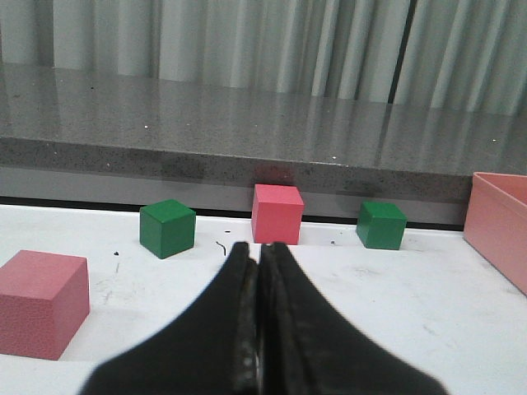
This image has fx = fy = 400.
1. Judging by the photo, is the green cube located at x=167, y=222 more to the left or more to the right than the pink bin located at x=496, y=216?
Left
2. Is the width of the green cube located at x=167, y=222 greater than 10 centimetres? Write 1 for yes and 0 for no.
0
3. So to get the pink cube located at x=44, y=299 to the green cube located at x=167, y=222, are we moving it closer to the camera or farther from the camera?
Farther
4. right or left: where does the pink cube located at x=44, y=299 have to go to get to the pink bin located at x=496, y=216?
Right
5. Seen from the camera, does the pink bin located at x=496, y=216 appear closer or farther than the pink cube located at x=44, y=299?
Farther
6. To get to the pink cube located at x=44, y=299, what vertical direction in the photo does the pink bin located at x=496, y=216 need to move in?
Down
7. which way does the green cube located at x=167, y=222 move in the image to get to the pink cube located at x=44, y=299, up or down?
Down
